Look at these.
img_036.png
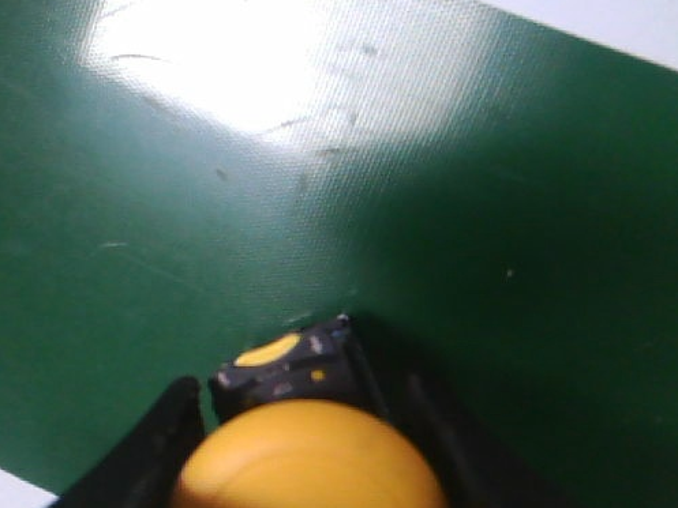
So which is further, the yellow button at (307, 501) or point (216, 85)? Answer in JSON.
{"result": "point (216, 85)"}
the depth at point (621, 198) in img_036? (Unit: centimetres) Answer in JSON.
{"result_cm": 14.7}
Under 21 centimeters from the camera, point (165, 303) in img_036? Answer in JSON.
{"result": true}
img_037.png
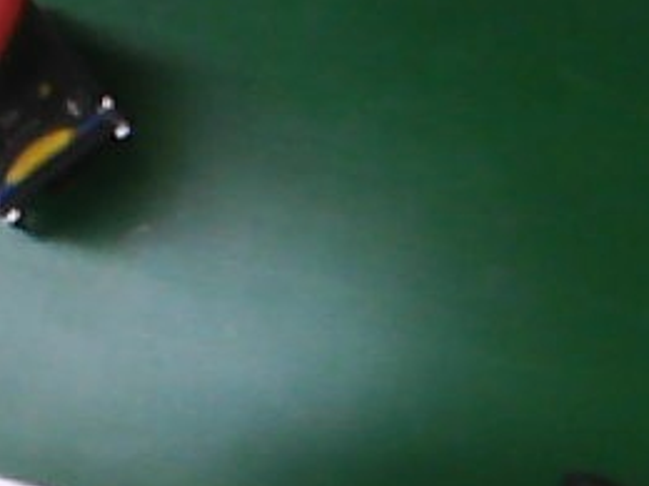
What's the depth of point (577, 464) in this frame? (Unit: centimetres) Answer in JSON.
{"result_cm": 21.8}
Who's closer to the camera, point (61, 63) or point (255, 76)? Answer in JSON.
{"result": "point (61, 63)"}
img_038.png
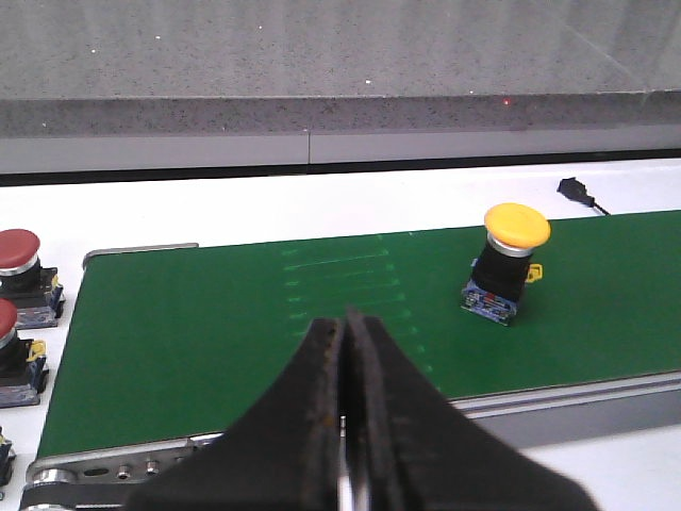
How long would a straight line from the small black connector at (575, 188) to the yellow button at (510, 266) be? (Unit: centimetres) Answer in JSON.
{"result_cm": 30.1}
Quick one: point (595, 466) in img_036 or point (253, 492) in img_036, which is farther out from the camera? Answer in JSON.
{"result": "point (595, 466) in img_036"}
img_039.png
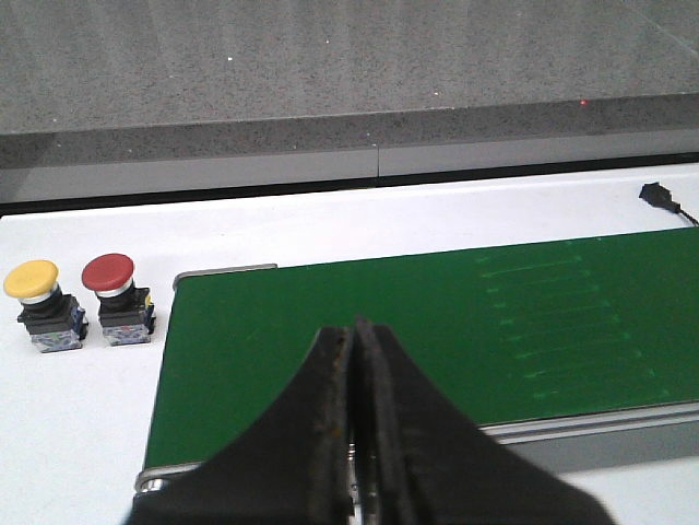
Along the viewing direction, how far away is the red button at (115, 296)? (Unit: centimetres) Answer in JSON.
{"result_cm": 41.7}
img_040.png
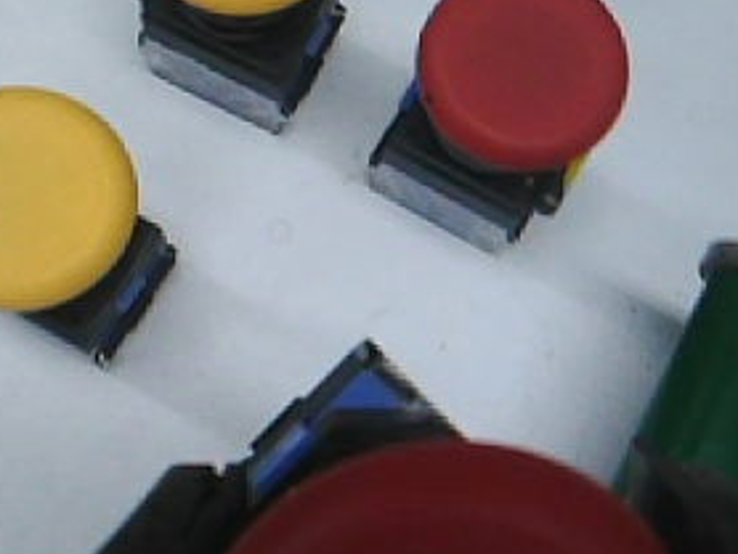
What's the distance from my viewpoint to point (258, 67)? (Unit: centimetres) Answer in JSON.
{"result_cm": 26.6}
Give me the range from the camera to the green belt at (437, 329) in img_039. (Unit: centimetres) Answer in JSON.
{"result_cm": 36.8}
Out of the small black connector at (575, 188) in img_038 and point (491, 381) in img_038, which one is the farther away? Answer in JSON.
{"result": "small black connector at (575, 188) in img_038"}
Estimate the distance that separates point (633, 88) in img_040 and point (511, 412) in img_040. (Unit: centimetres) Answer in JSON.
{"result_cm": 8.4}
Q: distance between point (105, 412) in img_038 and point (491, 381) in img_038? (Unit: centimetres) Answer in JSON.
{"result_cm": 21.8}
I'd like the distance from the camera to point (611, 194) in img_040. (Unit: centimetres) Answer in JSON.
{"result_cm": 30.4}
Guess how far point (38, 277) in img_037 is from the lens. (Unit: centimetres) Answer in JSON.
{"result_cm": 22.3}
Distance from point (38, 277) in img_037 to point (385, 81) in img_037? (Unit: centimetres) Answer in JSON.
{"result_cm": 7.3}
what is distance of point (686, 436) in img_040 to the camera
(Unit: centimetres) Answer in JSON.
{"result_cm": 22.5}
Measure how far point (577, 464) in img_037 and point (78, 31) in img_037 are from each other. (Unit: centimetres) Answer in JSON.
{"result_cm": 11.9}
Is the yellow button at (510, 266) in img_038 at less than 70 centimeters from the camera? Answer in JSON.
{"result": true}
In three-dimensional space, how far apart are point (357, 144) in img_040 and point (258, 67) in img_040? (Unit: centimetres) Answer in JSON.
{"result_cm": 4.2}
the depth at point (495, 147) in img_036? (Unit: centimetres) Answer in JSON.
{"result_cm": 14.8}
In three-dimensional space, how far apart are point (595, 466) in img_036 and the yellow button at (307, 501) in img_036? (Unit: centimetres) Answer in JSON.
{"result_cm": 9.3}
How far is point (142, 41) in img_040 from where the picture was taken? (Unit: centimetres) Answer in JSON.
{"result_cm": 28.2}
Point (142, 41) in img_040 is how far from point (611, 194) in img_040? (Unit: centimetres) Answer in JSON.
{"result_cm": 11.3}
